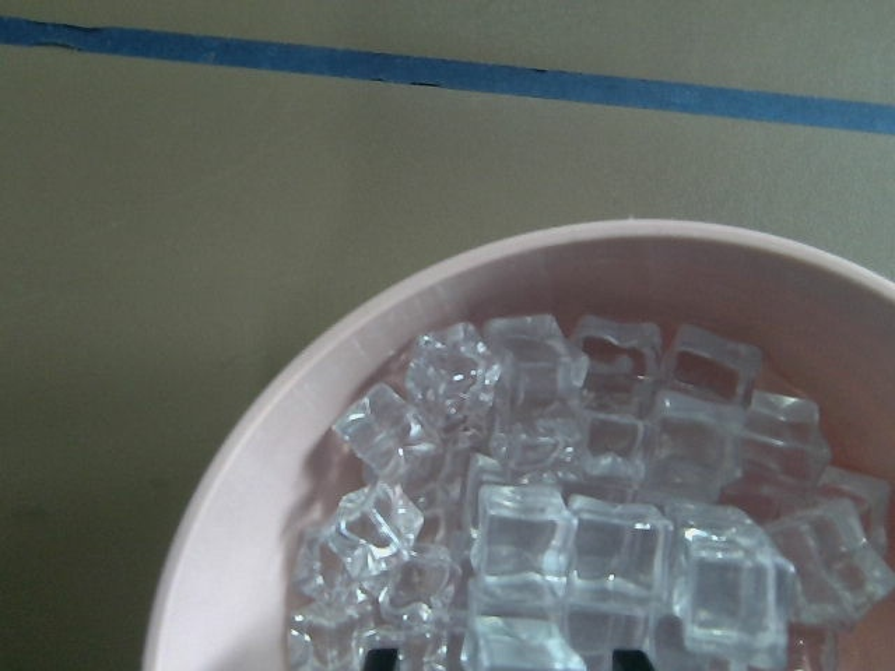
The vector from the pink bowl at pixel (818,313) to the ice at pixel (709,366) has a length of 37 millimeters.
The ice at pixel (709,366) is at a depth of 178 millimeters.
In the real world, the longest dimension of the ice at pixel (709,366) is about 24 millimeters.
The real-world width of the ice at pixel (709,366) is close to 17 millimeters.
